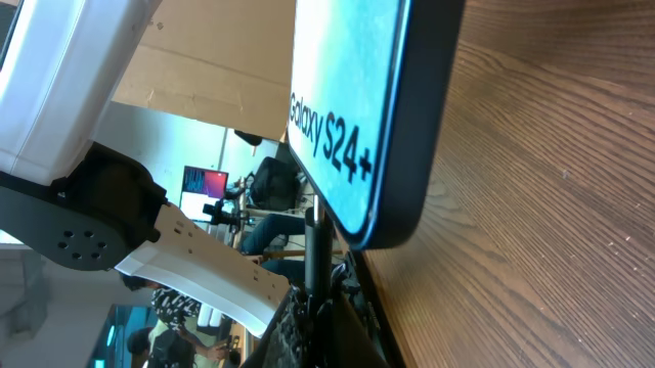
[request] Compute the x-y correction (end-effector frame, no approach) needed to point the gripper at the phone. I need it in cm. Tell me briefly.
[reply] Shift it 0.7 centimetres to the right and 6.9 centimetres up.
